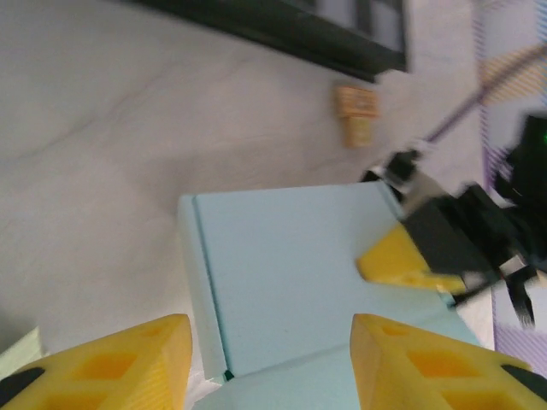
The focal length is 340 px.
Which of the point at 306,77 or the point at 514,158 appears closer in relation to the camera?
the point at 514,158

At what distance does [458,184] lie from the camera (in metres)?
0.533

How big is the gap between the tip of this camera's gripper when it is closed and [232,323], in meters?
0.082

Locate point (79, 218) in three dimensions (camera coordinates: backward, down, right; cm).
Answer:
(-19.1, 0.7, -10.8)

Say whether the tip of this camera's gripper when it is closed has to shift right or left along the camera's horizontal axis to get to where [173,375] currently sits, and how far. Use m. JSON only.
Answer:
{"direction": "left", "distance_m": 0.023}

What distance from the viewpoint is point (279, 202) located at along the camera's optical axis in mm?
219

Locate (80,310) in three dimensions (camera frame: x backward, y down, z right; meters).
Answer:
(-0.190, 0.060, -0.107)

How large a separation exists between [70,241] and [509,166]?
12.58 inches

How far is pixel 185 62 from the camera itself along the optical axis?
236 millimetres

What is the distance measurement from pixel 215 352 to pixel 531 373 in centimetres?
13.0

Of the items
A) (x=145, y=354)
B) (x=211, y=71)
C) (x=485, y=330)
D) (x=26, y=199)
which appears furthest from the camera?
(x=485, y=330)

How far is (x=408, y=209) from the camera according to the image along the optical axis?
0.264 metres

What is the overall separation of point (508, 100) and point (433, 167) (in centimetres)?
31.4

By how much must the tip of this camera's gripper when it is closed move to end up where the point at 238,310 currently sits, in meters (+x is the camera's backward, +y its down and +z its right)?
(-0.081, 0.019, -0.017)

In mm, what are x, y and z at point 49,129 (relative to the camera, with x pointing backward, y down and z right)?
(-183, -42, -120)

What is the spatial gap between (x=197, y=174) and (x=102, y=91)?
0.078 meters

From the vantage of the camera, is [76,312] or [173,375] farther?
[76,312]

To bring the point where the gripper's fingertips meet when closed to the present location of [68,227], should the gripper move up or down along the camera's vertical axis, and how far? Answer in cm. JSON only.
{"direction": "up", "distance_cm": 2.3}

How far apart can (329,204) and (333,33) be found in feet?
0.491

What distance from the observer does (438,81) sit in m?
0.497

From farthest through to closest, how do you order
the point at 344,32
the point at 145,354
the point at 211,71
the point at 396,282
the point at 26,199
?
1. the point at 344,32
2. the point at 211,71
3. the point at 396,282
4. the point at 26,199
5. the point at 145,354

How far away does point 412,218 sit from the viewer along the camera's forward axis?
0.719 feet

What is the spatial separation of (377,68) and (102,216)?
297 millimetres

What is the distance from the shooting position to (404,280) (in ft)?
0.666

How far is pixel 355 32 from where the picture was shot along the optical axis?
297mm

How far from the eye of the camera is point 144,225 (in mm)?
214

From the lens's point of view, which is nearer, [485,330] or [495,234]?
[495,234]
